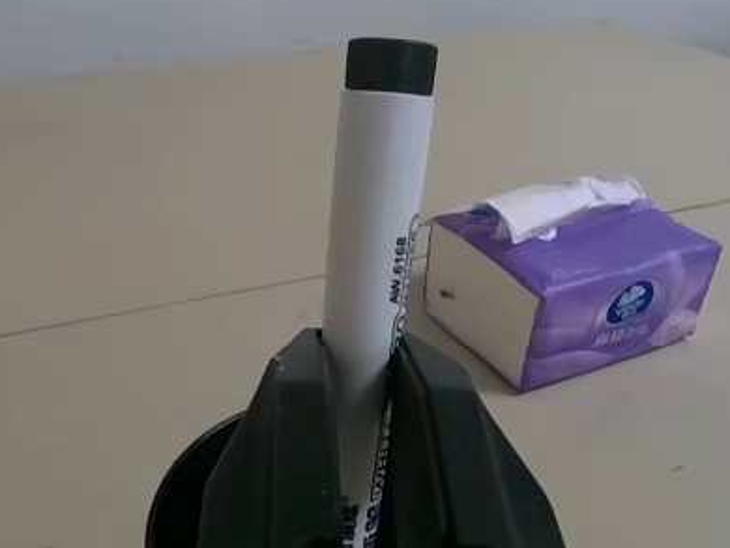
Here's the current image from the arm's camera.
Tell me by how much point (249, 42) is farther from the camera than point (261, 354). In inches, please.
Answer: 32.4 in
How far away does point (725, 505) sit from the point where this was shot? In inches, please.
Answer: 12.6 in
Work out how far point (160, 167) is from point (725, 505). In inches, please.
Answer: 19.7 in
